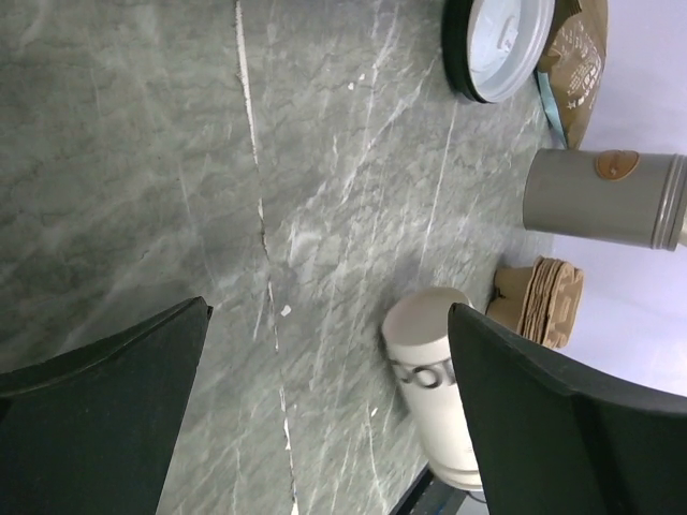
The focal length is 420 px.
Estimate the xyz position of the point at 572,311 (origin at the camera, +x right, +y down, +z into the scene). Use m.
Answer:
(0.305, 0.068, 0.552)

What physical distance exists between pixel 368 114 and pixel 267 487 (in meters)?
0.22

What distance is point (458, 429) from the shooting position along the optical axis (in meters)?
0.28

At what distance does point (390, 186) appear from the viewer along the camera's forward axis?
0.27 metres

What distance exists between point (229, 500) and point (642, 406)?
20.8 cm

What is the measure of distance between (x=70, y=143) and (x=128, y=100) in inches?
0.91

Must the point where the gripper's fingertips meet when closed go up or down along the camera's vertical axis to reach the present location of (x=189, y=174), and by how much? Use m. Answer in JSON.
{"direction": "up", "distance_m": 0.050}

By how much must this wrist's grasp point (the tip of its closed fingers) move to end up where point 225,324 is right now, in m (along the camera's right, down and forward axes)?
(-0.046, 0.011, 0.038)

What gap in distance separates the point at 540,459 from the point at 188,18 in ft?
0.55

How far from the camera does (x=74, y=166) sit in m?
0.13

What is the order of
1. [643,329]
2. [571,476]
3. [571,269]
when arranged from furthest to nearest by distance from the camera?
[643,329] → [571,269] → [571,476]

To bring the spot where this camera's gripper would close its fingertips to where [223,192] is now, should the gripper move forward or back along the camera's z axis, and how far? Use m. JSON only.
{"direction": "forward", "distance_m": 0.023}

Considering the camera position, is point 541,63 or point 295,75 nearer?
point 295,75

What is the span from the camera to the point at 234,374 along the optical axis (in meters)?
0.20

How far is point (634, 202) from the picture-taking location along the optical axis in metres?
0.43

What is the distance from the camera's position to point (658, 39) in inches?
22.31

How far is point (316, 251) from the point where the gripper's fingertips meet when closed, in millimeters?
80

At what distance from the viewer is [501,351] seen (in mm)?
99

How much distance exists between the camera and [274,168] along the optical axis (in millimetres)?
190

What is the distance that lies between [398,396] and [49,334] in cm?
26.9

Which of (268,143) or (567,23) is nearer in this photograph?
(268,143)

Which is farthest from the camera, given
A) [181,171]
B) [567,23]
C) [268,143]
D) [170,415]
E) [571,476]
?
[567,23]

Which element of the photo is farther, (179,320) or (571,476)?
(179,320)

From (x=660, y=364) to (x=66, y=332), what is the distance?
863 mm

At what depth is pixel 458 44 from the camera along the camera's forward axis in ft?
0.89

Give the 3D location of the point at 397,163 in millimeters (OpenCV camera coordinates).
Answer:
(36, -62, 270)

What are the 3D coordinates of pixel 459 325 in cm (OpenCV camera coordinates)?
(3.7, 2.1, 13.3)
